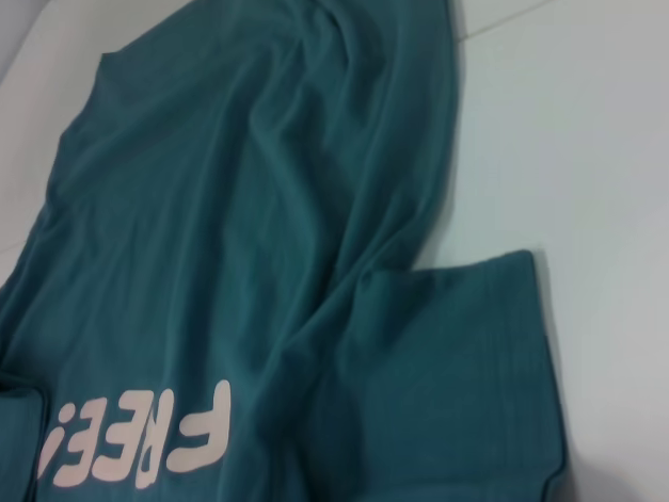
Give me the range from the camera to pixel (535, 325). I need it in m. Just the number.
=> 0.251
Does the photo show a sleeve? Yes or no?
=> Yes.
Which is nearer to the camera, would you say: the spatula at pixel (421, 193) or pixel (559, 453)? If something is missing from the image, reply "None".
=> None
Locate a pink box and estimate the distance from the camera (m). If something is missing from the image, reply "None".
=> None
